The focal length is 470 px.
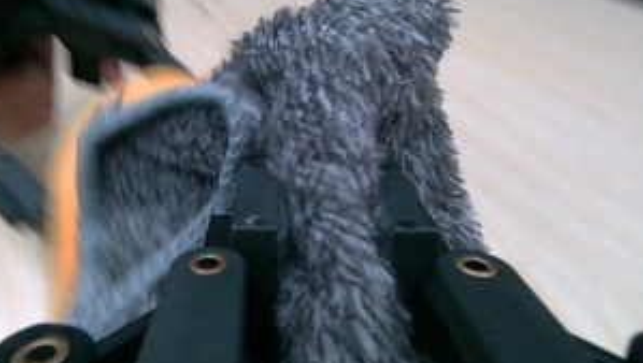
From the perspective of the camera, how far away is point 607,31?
1.399ft

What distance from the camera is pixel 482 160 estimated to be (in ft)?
0.98

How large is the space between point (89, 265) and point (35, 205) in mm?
51

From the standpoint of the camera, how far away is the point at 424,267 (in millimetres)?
77

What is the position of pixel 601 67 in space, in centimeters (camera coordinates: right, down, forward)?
(21.4, -8.9, 38.2)

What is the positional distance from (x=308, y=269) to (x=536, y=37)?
0.40m

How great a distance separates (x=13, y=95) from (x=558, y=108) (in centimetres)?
33.5

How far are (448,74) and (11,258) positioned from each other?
31.3 cm

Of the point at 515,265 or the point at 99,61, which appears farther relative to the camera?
the point at 515,265

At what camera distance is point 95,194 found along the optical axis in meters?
0.11

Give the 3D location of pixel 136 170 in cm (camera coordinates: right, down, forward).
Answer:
(-4.5, -0.3, 10.9)

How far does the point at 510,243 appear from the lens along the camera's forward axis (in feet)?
0.84

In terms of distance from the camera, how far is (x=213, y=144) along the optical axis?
10.1 cm

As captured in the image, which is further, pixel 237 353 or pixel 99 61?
pixel 99 61

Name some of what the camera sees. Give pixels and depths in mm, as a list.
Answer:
- orange ball (65, 209): 107 mm
- cloth (351, 112): 90 mm

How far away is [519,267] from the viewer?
9.64 inches

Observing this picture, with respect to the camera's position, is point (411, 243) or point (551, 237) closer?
point (411, 243)

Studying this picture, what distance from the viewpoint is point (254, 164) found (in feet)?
0.30
